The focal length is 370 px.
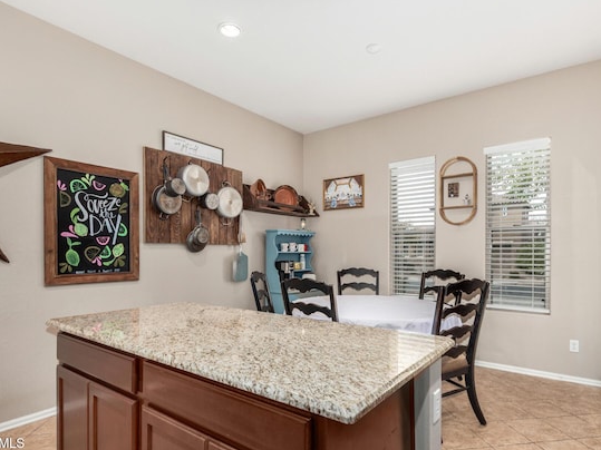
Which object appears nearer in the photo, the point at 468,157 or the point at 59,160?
the point at 59,160

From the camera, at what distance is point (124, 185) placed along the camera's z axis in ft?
10.6

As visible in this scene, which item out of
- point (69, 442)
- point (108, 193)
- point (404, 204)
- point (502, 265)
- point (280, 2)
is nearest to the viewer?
point (69, 442)

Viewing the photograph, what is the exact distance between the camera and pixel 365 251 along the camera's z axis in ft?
15.6

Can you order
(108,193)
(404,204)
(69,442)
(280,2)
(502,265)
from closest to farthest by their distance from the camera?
1. (69,442)
2. (280,2)
3. (108,193)
4. (502,265)
5. (404,204)

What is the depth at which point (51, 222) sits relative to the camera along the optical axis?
2.75 metres

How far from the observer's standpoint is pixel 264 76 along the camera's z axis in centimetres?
365

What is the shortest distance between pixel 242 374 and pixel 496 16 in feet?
9.99

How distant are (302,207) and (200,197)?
1.59 meters

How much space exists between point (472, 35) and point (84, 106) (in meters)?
3.17

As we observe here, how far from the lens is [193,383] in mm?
1097

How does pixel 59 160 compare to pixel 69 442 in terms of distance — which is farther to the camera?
pixel 59 160

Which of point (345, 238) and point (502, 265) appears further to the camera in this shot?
point (345, 238)

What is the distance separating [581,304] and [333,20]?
10.8ft

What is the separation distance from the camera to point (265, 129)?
4.82m

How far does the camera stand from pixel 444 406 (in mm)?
2887

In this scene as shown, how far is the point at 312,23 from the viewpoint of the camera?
2.81 meters

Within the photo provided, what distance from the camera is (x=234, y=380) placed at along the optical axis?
948mm

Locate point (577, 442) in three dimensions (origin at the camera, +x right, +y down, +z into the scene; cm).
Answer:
(175, 138, 233)

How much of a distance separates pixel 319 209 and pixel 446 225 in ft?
5.82

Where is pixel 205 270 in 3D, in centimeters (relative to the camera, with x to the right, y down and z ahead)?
(-101, 48, 395)

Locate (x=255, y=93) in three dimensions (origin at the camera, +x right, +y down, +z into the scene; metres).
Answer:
(-0.49, -1.45, 4.05)

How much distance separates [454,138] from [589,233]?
5.17 feet
